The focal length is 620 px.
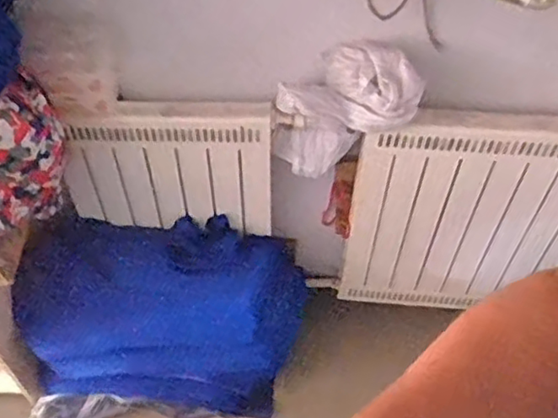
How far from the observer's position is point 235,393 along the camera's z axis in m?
1.508

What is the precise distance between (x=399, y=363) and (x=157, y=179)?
0.811 meters

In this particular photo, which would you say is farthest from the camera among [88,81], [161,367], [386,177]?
[161,367]

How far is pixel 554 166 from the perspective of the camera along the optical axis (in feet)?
3.967

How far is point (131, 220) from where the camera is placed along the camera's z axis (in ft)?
4.556

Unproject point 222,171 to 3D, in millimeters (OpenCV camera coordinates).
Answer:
(-120, -75, 1289)

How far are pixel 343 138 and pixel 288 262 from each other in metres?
0.425

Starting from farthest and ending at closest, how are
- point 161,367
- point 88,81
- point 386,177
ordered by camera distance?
point 161,367 > point 386,177 > point 88,81

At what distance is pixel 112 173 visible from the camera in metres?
1.277

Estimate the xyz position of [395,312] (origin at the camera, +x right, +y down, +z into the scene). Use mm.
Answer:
(299, 269, 1606)

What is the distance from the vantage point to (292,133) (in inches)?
47.83

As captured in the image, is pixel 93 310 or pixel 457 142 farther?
pixel 93 310

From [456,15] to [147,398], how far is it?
3.509ft

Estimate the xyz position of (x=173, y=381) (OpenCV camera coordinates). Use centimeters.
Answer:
(-25.8, 41.9, 147.5)

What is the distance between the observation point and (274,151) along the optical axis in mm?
1261

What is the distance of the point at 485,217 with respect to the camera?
1370 mm

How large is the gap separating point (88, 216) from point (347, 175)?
578 mm

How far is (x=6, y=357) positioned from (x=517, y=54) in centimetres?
121.8

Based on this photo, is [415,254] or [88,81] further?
[415,254]

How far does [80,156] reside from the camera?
48.91 inches

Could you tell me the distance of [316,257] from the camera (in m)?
1.554

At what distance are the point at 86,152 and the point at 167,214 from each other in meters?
0.239
